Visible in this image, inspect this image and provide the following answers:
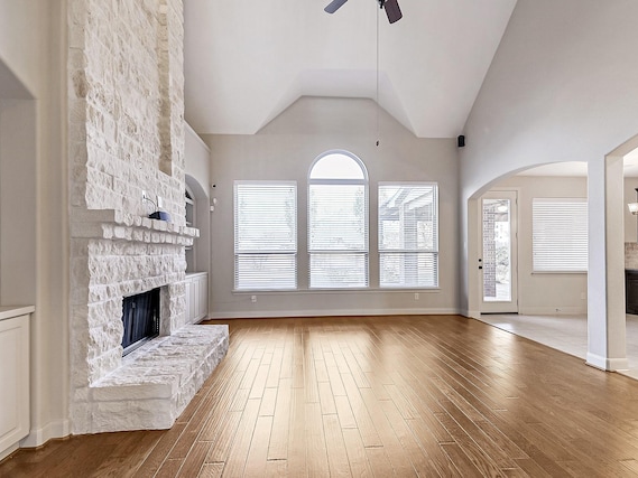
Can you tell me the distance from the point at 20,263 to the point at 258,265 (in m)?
4.88

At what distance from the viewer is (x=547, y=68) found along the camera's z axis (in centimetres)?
510

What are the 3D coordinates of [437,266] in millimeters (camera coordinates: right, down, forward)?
(2241, 529, 7760)

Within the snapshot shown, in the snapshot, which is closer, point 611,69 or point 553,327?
point 611,69

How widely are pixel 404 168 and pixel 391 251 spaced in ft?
5.18

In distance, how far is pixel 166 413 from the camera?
2.90 m

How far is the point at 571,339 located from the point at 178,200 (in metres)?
5.46

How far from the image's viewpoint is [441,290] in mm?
7760

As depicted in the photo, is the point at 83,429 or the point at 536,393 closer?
the point at 83,429

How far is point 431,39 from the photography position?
6282 mm

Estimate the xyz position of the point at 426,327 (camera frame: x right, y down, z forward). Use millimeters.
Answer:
(1707, 1405, 6528)

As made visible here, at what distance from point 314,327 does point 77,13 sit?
4.98 m

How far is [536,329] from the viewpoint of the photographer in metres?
6.37

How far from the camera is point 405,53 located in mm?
6467

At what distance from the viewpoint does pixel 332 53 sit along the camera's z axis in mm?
6421

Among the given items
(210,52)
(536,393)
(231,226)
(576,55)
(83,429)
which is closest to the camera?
(83,429)

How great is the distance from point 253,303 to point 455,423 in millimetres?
4950

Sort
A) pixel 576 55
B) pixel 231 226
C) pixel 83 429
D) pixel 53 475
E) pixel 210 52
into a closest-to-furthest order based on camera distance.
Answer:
pixel 53 475 → pixel 83 429 → pixel 576 55 → pixel 210 52 → pixel 231 226

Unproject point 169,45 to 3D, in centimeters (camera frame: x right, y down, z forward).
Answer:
(-165, -215, 457)

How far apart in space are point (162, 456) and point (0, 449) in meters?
0.90

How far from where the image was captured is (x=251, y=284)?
24.4 feet

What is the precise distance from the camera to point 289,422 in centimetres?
297

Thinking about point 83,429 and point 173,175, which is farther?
point 173,175
